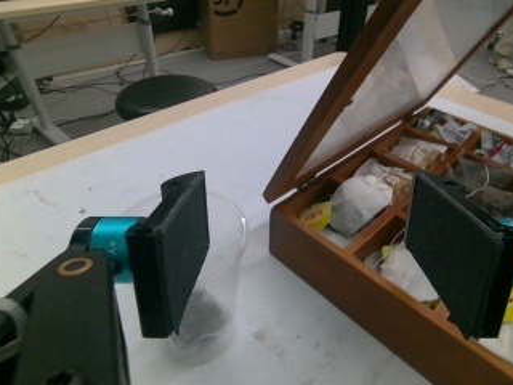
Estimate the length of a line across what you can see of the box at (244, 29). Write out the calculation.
Physical span ≈ 55.7 cm
Edge pixels: (201, 29), (276, 29)
Span in pixels = 276 - 201 = 75 px
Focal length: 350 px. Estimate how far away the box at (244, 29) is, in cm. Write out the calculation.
Distance = focal length * physical span / span in pixels = 350 * 55.7 / 75 = 259.9 cm
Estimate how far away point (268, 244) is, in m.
0.28
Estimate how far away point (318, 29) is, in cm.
234.3
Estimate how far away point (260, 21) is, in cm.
253.3
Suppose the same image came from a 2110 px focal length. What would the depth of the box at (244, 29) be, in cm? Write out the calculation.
Distance = focal length * physical span / span in pixels = 2110 * 55.7 / 75 = 1567.0 cm
